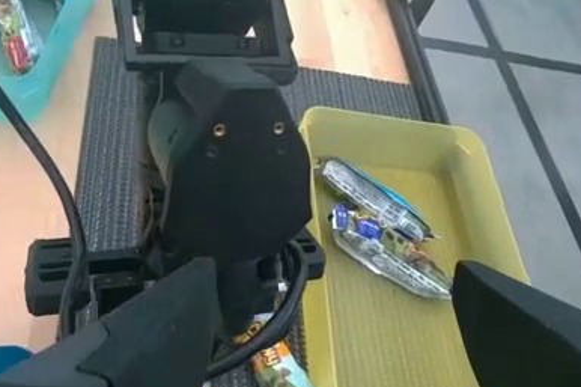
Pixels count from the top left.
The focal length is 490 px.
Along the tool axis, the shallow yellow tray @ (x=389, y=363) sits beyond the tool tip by 9.3 inches.
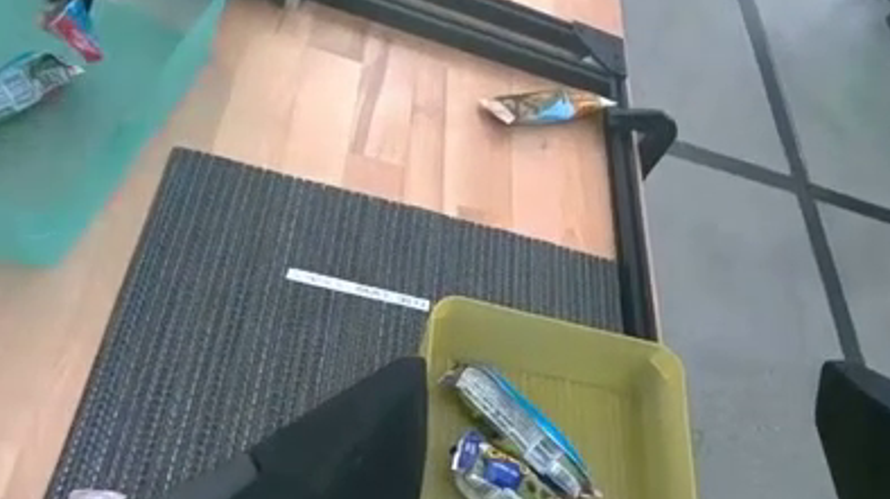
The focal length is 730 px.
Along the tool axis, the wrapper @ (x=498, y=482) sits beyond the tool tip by 11.4 inches.
